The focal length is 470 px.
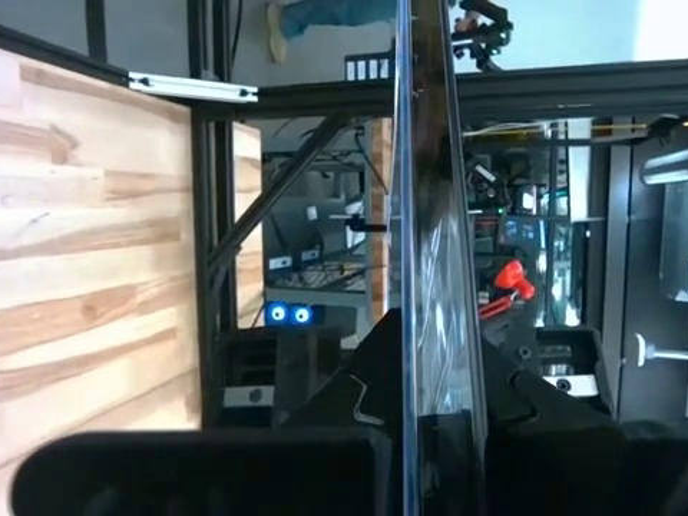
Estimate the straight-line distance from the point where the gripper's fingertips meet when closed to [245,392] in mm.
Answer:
140

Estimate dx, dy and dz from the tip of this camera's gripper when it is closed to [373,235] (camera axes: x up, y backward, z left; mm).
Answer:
(96, -1536, -87)

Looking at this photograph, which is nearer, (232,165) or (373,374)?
(373,374)

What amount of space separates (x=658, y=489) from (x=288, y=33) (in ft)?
9.401

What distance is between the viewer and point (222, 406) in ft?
0.722

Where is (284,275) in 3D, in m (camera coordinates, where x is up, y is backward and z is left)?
(-0.085, -2.252, 0.277)

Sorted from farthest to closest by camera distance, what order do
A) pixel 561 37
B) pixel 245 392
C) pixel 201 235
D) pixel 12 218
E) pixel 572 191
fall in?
pixel 572 191
pixel 561 37
pixel 201 235
pixel 12 218
pixel 245 392

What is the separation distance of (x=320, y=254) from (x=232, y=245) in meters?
1.971

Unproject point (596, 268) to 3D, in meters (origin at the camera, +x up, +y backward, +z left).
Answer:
(-0.108, -4.453, -2.526)

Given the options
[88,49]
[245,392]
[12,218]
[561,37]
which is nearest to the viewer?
[245,392]

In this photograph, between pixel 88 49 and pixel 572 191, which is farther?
pixel 572 191

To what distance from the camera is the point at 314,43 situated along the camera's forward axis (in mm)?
2885

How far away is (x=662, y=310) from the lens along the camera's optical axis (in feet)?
13.908

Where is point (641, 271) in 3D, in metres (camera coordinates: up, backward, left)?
(-0.134, -4.303, -2.898)

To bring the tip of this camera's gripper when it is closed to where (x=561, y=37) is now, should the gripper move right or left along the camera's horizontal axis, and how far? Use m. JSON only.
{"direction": "right", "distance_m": 1.754}

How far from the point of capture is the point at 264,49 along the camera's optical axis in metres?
2.421

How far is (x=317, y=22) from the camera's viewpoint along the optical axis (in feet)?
8.252

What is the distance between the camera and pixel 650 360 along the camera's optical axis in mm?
4315

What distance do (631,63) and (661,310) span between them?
15.479ft

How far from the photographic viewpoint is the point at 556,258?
4.583 metres

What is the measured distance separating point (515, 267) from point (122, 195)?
1499 millimetres

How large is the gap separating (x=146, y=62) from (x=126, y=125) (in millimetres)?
100

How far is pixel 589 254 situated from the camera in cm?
446.9

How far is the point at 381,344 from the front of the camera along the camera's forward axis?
84mm

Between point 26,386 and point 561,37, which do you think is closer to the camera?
point 26,386

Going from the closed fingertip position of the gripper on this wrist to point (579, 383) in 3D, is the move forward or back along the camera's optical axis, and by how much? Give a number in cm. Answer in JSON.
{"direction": "forward", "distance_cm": 9.3}

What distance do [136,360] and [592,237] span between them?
4720 mm
